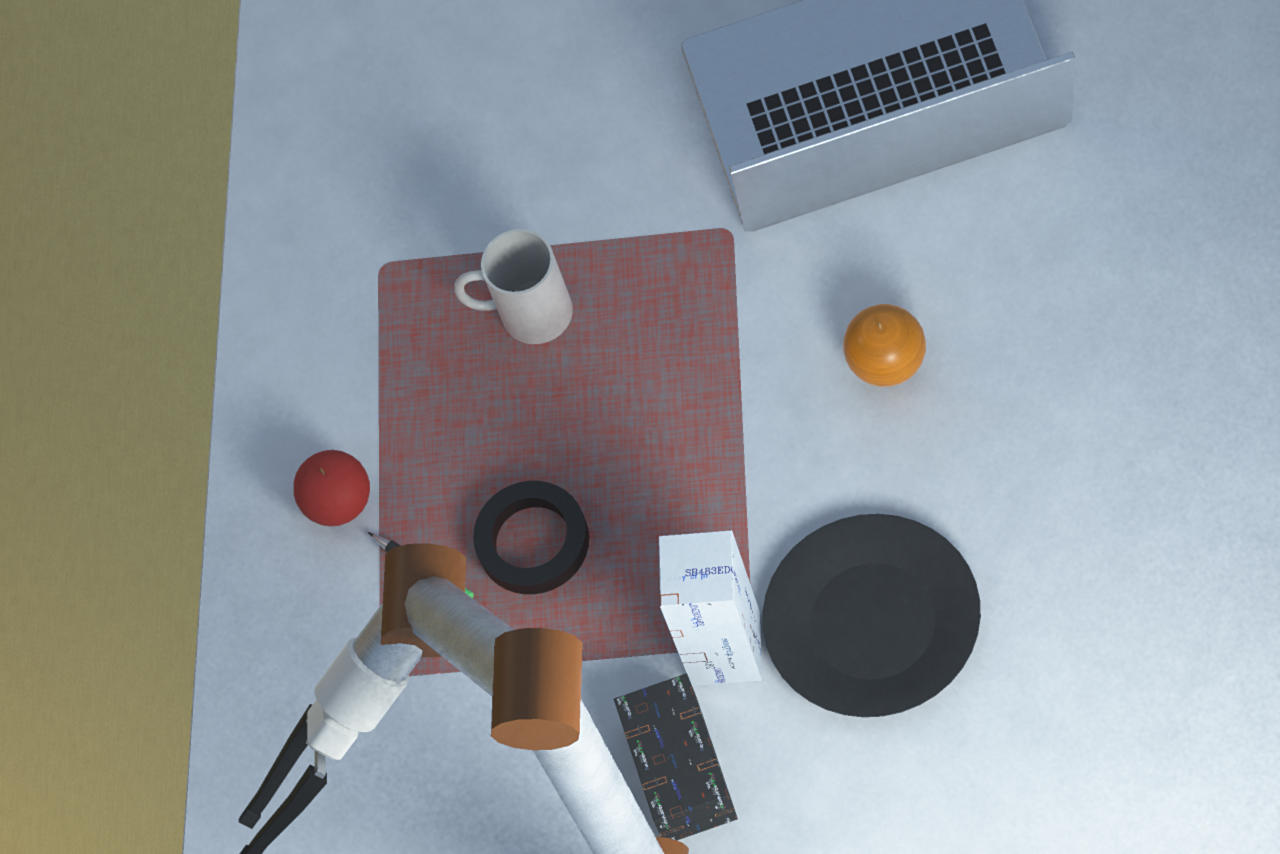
**Question:** Judging by the image, how wide do you think the roll of tape is? Use feet.
**Answer:** 0.4 ft.

**Question:** Does the width of the box at x=675, y=758 exceed 0.36 ft?
**Answer:** No.

**Question:** Please, the length of the box at x=675, y=758? Use feet.
**Answer:** 0.5 ft.

**Question:** Depth of the mug from the viewer? Use feet.
**Answer:** 13.5 ft.

